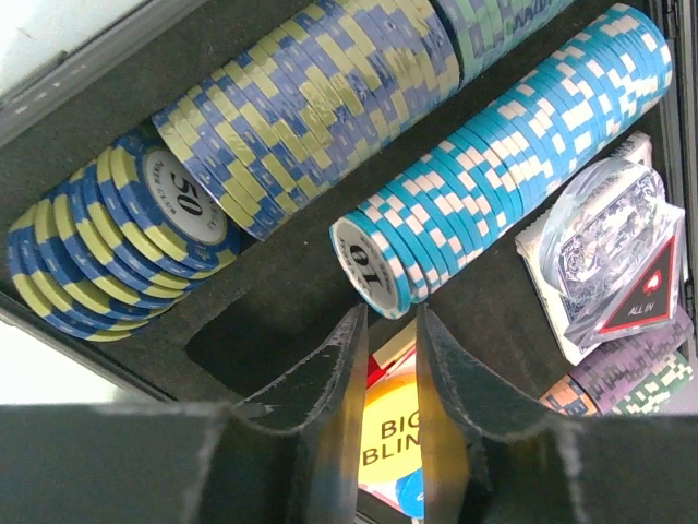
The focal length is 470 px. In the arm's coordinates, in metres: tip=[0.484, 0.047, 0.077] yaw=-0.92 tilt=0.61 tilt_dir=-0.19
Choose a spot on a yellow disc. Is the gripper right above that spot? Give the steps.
Yellow disc: pixel (389, 448)
Where the gripper would land: (390, 315)
Error right in the picture ≈ -0.001 m
Error up in the picture ≈ -0.059 m
Picture right, in the arm's axes = (cos(yaw), sin(yaw)) = (cos(-0.92), sin(-0.92)) = (0.606, -0.796)
Picture up, in the arm's axes = (-sin(yaw), cos(yaw)) = (0.796, 0.606)
Move = error right · picture right + error up · picture up = -0.001 · (0.606, -0.796) + (-0.059) · (0.796, 0.606) = (-0.048, -0.035) m
New position = tip + move = (0.484, 0.047) + (-0.048, -0.035) = (0.436, 0.012) m
Distance to move = √((-0.048)² + (-0.035)²) = 0.059 m
Lined up (within 0.02 m)? 0.059 ≥ 0.02, so no
